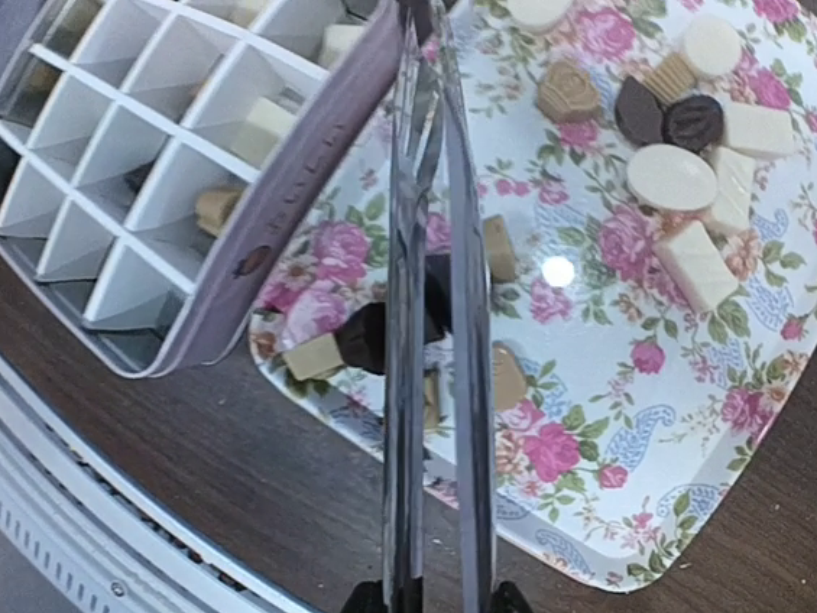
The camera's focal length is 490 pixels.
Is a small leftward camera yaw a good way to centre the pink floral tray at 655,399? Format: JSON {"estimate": "no"}
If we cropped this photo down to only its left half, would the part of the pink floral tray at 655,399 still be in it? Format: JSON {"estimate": "no"}
